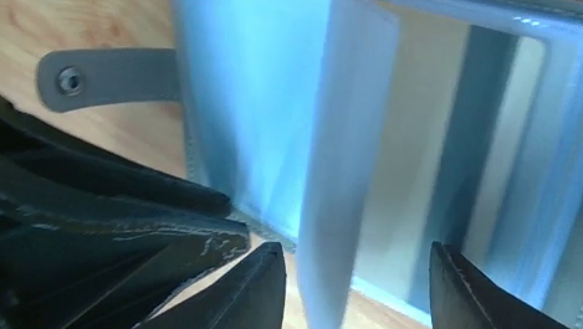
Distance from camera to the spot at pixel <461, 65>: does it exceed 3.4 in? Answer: Yep.
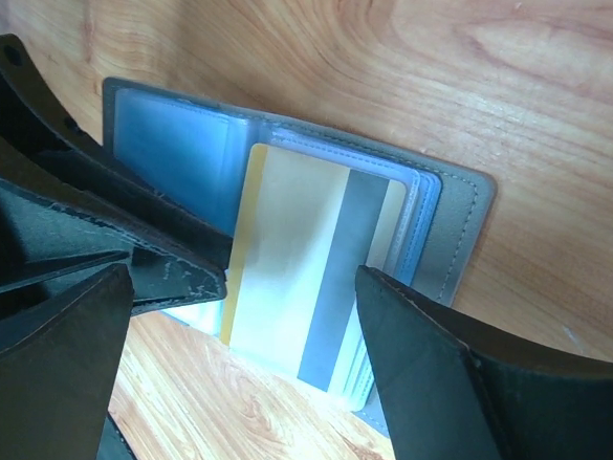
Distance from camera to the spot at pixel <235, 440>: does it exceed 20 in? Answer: Nope.
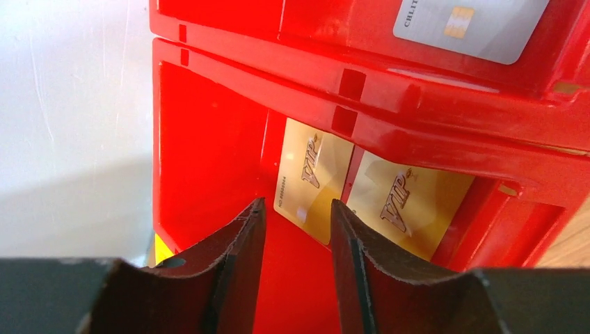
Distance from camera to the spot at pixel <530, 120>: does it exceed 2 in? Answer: Yep.
